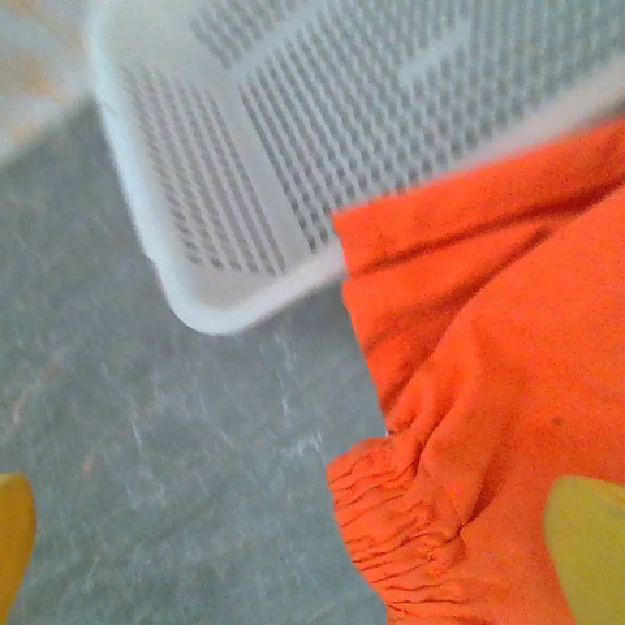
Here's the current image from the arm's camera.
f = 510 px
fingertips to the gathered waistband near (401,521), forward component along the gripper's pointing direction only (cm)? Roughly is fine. 6 centimetres
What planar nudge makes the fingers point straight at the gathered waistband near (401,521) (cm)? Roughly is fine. Right: 4 centimetres, then down: 7 centimetres
